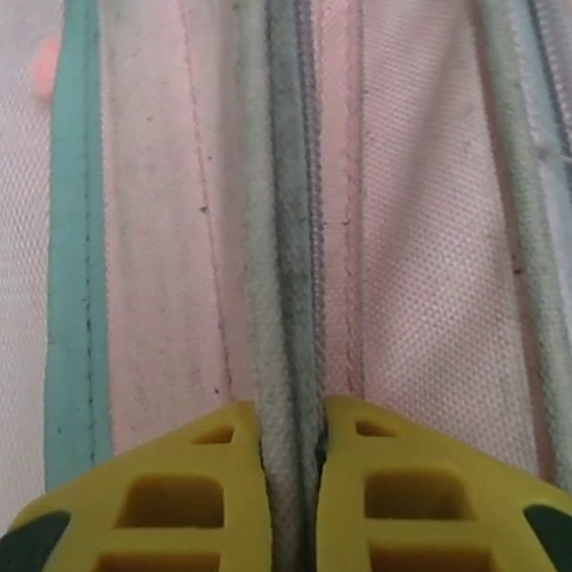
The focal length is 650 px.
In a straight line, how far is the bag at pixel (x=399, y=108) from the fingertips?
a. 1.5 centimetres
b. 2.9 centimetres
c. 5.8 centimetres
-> c.
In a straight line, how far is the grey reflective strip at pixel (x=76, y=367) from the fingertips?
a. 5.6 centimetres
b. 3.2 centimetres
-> a.
